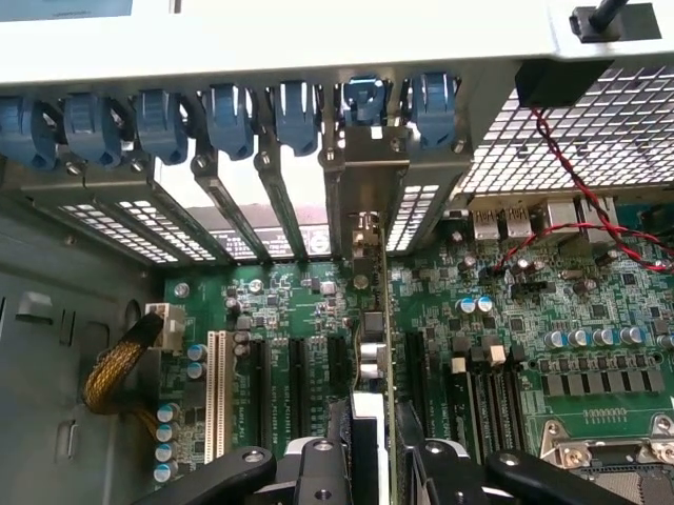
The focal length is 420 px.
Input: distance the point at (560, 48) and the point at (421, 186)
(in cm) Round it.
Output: Estimated: 6 cm.
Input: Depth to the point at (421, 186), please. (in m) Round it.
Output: Around 0.15 m.
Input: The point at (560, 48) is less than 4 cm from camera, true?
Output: No
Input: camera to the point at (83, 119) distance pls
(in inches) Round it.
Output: It's roughly 5 in from the lens.
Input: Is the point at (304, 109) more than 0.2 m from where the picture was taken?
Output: No
